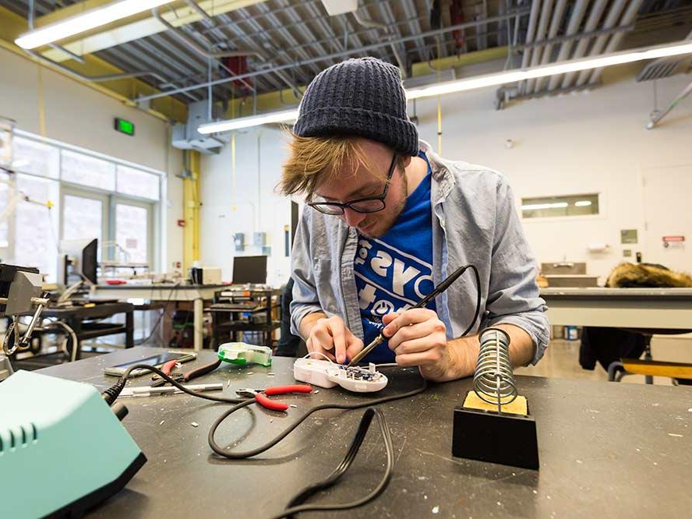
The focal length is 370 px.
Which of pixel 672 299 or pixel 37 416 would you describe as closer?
pixel 37 416

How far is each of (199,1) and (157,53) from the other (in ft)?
6.50

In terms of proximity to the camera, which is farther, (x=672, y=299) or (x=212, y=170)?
(x=212, y=170)

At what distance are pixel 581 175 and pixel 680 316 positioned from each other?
12.3ft

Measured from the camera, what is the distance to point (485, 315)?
88cm

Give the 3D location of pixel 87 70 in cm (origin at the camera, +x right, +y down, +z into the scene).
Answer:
(-339, -248, 496)

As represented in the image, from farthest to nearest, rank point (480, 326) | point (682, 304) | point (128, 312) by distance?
point (128, 312)
point (682, 304)
point (480, 326)

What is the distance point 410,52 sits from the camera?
5.10 m

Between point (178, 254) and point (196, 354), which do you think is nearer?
point (196, 354)

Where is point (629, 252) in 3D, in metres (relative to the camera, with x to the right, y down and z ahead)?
(3.45, -0.08, 4.50)

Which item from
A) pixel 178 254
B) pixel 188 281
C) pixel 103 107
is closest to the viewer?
pixel 188 281

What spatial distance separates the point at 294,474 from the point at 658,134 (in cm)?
591

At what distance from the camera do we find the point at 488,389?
41 centimetres

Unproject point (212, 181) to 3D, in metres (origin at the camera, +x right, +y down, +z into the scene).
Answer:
(-2.35, -1.37, 6.61)

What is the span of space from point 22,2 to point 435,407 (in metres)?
5.87

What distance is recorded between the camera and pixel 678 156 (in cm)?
442

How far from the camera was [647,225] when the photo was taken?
14.6ft

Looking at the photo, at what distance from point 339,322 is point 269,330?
282 cm

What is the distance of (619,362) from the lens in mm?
1727

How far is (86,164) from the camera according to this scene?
513 centimetres

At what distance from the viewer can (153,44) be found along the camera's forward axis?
4794mm

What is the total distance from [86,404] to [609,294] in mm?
1943

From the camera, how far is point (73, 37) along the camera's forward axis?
4111mm
